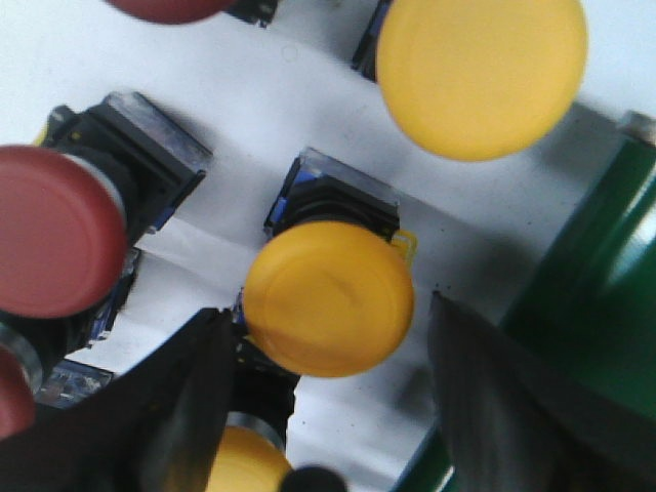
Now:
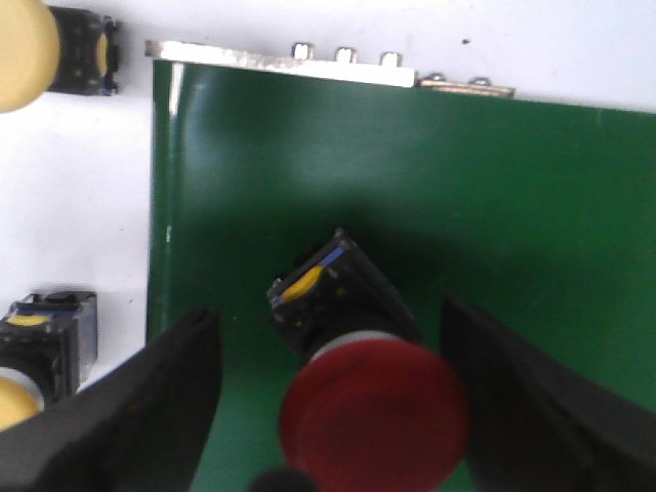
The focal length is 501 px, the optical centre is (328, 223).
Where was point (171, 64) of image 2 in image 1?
out of view
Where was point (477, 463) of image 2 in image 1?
on the gripper
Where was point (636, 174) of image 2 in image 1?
out of view
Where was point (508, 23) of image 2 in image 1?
out of view
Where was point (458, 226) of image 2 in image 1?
out of view
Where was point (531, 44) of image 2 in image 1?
out of view
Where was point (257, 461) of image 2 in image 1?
out of view
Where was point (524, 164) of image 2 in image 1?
out of view
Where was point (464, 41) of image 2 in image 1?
out of view
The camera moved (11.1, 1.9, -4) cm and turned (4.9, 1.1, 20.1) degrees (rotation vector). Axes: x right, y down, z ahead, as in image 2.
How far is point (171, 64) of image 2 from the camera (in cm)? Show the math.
In image 1: out of view, so can't triangulate
Estimated depth ≈ 14.6 cm
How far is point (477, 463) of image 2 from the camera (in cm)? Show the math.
In image 1: it moves with the camera, so can't triangulate
Estimated depth ≈ 10.4 cm
